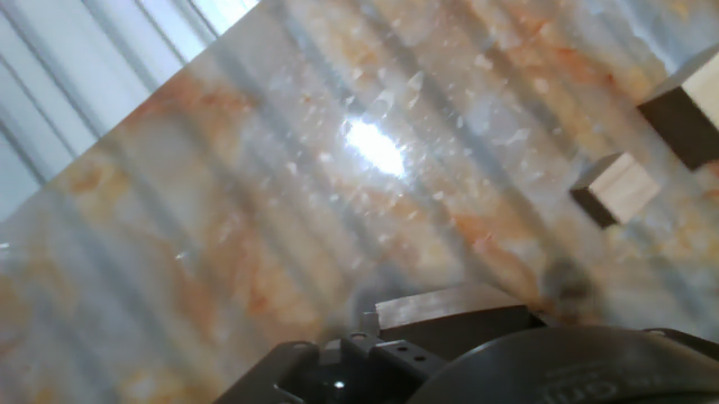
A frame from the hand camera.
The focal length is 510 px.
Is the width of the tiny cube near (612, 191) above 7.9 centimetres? Nope.
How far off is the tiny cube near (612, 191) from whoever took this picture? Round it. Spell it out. Twenty-nine centimetres.
